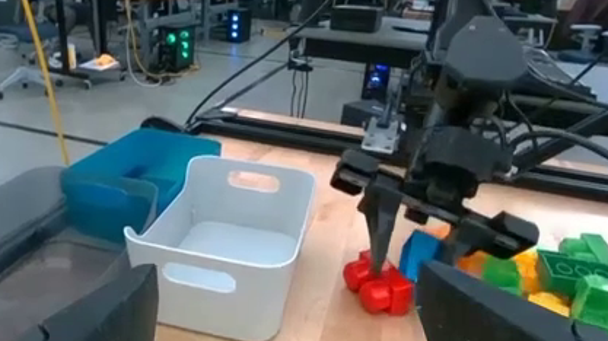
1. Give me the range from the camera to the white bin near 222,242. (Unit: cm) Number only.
51.7
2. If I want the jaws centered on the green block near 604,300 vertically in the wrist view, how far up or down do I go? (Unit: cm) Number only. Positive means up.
-15.0
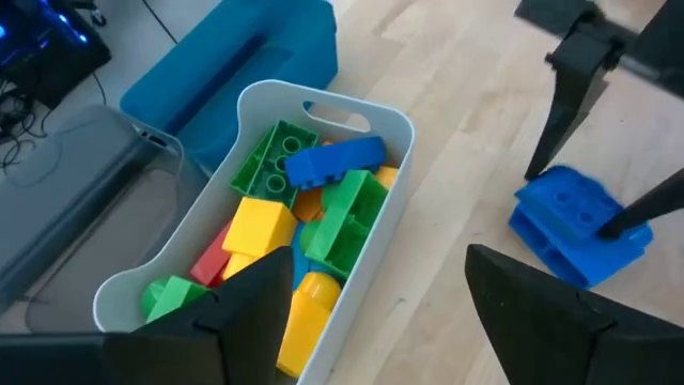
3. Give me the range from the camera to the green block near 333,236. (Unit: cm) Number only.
20.3
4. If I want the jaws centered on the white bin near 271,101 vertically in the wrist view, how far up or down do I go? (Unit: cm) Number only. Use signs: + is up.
3.3
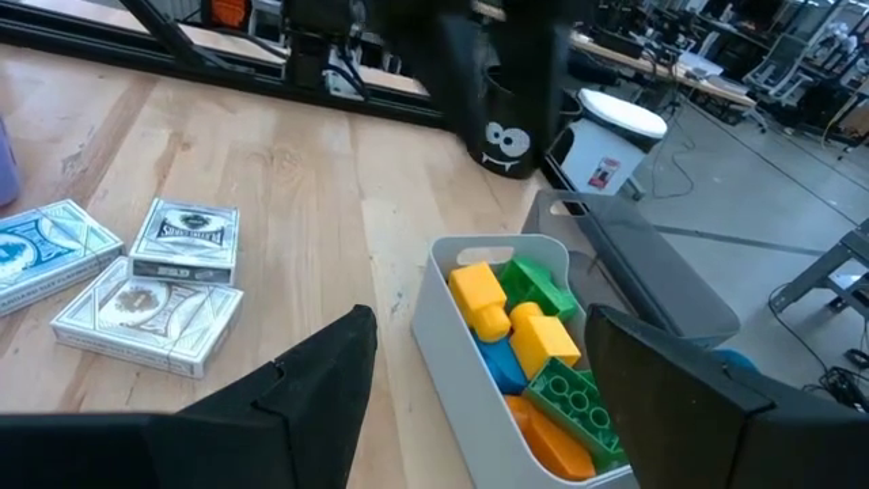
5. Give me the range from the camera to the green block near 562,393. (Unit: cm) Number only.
30.1
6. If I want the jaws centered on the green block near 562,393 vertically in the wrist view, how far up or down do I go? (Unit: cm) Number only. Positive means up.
-14.4
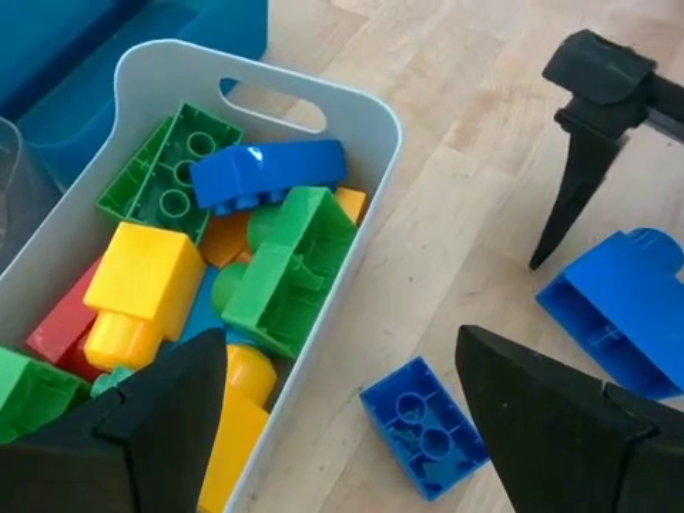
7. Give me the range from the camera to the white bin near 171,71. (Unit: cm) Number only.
21.8
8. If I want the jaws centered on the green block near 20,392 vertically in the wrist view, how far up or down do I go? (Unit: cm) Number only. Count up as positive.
-4.6
